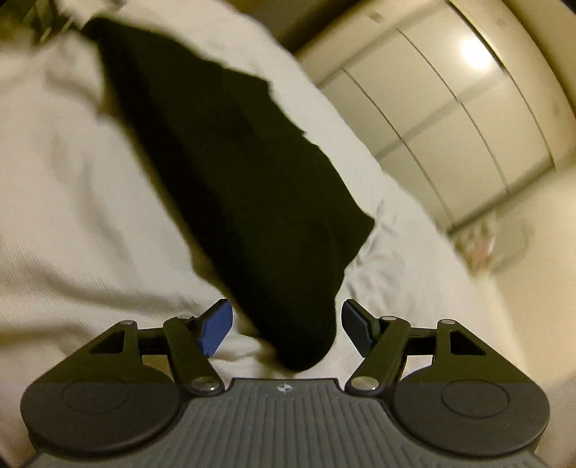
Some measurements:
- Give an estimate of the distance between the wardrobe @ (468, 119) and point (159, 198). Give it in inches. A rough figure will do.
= 96
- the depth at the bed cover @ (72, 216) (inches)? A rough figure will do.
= 4
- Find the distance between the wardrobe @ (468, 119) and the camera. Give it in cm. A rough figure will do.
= 168
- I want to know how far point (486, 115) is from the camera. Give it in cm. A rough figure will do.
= 159
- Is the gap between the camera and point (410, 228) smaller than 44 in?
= Yep
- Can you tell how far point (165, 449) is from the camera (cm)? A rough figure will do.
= 3
